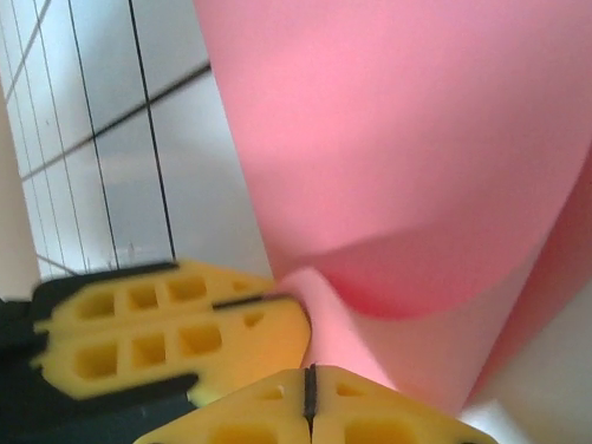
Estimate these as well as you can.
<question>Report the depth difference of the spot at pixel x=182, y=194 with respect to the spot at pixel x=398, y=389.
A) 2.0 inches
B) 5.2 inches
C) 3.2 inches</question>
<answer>C</answer>
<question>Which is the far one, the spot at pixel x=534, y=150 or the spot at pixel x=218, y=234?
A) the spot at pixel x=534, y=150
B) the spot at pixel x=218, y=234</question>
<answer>B</answer>
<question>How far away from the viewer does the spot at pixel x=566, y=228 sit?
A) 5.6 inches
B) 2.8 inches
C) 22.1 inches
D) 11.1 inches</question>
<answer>B</answer>
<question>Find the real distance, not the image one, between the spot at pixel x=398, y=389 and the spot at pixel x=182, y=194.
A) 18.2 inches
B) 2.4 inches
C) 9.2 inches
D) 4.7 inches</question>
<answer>D</answer>
